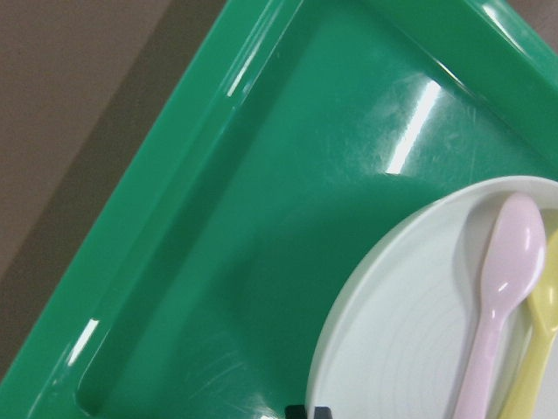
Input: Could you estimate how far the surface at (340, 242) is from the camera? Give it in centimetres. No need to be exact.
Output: 19 cm.
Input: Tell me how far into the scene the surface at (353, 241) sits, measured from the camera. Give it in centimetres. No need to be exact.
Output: 20 cm.
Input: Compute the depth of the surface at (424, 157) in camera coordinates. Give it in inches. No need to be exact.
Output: 8 in.
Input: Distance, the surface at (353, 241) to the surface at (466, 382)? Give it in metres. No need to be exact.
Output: 0.08 m.
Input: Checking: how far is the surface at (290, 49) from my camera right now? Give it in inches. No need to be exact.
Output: 7 in.
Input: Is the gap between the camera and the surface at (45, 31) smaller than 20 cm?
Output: Yes.
